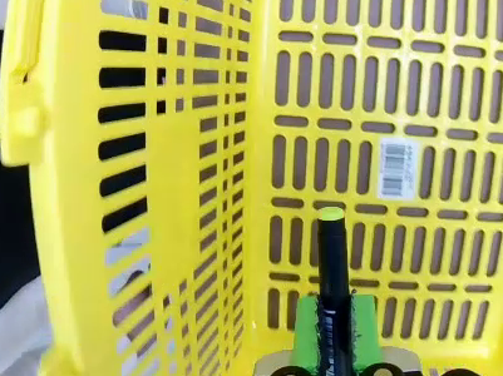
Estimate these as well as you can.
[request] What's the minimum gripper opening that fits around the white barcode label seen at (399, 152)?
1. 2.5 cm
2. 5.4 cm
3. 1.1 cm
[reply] 1
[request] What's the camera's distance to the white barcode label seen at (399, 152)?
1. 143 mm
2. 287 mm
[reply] 2
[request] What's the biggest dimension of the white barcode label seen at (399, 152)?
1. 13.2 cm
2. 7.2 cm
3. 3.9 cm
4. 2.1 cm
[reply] 3
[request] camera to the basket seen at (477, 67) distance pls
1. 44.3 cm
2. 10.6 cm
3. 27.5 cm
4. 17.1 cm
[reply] 3
